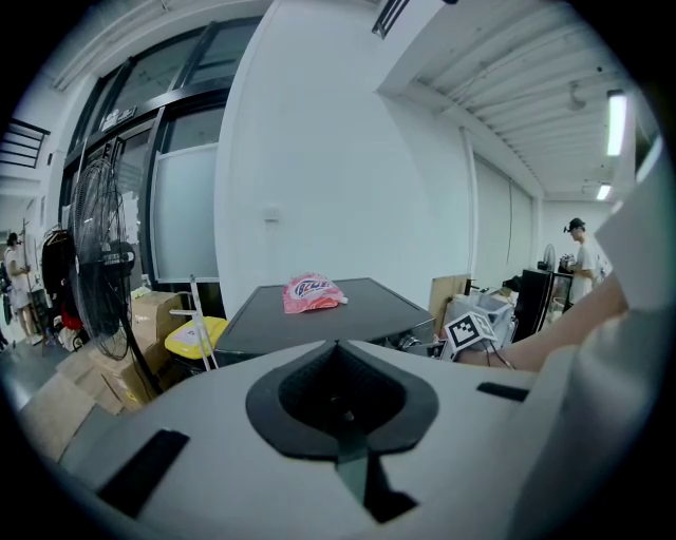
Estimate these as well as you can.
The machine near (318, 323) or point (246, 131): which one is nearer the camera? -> the machine near (318, 323)
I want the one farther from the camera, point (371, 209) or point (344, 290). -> point (371, 209)
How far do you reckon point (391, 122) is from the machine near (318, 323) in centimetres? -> 152.4 centimetres
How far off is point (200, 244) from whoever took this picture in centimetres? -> 111.9 centimetres
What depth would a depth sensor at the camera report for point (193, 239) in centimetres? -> 110.0 centimetres
